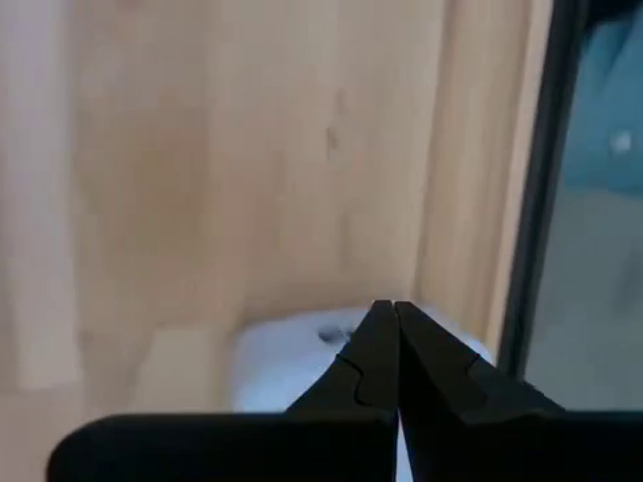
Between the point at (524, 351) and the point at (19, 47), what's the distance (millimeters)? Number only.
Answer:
241
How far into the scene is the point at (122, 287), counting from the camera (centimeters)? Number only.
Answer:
15.7
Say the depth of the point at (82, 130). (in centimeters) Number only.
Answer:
14.3
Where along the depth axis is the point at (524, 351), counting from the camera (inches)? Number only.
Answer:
8.6
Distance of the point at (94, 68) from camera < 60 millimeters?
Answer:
No
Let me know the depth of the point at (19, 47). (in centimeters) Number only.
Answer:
13.4
